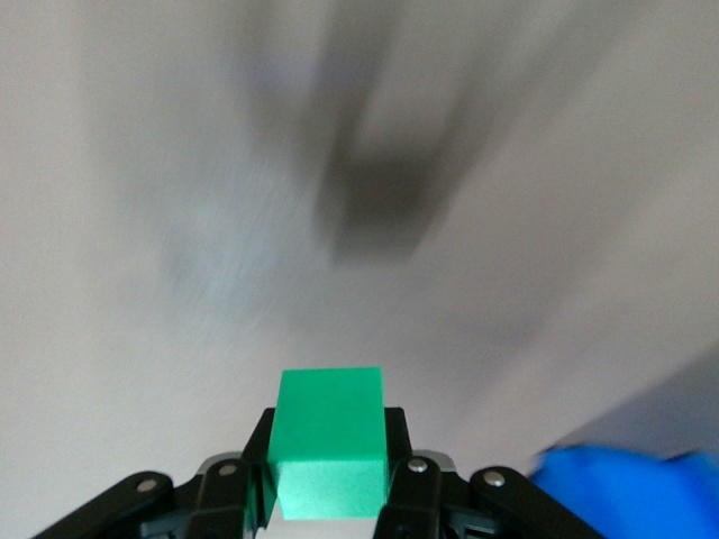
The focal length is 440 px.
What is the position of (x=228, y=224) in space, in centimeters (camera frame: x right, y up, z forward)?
(-5.9, 2.1, 19.2)

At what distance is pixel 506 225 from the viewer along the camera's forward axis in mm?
200

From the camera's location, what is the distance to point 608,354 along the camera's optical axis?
0.881 ft

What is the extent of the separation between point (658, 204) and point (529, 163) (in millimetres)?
69

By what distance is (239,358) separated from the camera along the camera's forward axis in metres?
0.253

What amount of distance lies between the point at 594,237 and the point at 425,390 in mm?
140

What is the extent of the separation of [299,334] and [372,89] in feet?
0.451

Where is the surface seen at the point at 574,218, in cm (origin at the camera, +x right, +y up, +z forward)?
(9.8, 2.4, 19.9)

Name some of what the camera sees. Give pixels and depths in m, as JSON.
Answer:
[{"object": "green cube", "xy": [328, 444], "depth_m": 0.124}]

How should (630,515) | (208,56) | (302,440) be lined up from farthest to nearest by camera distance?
1. (630,515)
2. (208,56)
3. (302,440)

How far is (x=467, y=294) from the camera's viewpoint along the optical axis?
228mm

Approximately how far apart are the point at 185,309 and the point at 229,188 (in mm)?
79

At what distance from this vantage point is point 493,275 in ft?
0.722

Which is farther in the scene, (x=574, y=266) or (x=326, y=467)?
(x=574, y=266)

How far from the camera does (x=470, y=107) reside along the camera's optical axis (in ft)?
0.534

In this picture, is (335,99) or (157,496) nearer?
(157,496)

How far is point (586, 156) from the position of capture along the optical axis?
17.9 centimetres

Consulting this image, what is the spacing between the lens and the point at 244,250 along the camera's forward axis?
0.202 metres
